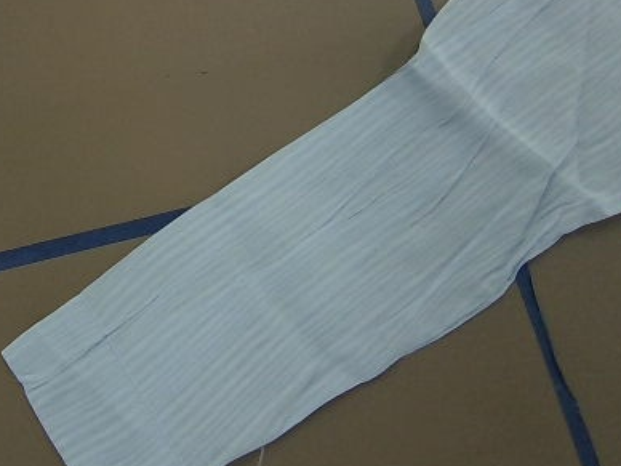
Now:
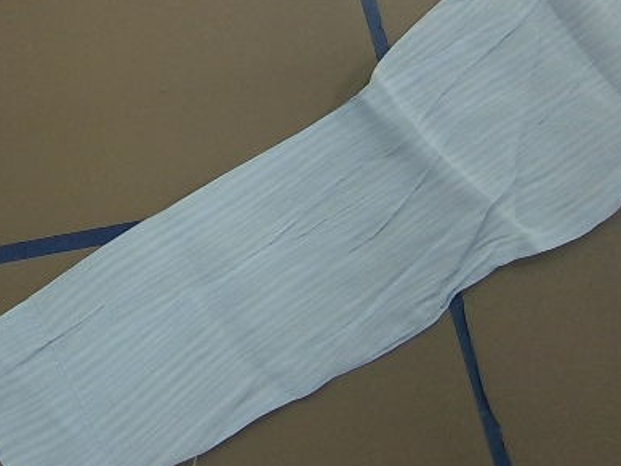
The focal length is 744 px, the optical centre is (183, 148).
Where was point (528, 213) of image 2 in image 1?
[593, 177]
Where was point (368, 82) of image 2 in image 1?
[417, 50]
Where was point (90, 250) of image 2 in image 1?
[141, 240]
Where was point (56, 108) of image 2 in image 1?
[96, 96]
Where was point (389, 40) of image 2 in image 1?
[436, 5]
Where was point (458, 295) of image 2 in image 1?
[524, 266]
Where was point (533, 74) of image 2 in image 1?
[589, 31]
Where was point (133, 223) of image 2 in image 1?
[183, 210]
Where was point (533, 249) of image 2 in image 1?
[601, 213]
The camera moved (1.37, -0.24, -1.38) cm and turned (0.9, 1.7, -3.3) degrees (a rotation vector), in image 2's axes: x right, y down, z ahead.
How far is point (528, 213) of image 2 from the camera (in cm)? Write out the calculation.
In image 1: (593, 177)
Lens distortion: small
With the camera's turn undone = (593, 177) rotated by (-0.9, -1.7, 3.3) degrees = (562, 211)
Shift in x = 562 - 528 = 34 px
Pixels from centre = 562 - 183 = 379 px
Depth = (focal length × move right - pixels from centre × move ahead) / shift = (744 × 1.37 - 379 × (-1.38)) / 34 = (1019.28 - (-523.02)) / 34 = 1542.3 / 34 = 45.4 cm
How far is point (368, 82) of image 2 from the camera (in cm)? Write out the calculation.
In image 1: (417, 50)
Lens distortion: small
With the camera's turn undone = (417, 50) rotated by (-0.9, -1.7, 3.3) degrees = (397, 76)
Shift in x = 397 - 368 = 29 px
Pixels from centre = 397 - 183 = 214 px
Depth = (focal length × move right - pixels from centre × move ahead) / shift = (744 × 1.37 - 214 × (-1.38)) / 29 = (1019.28 - (-295.32)) / 29 = 1314.6 / 29 = 45.3 cm
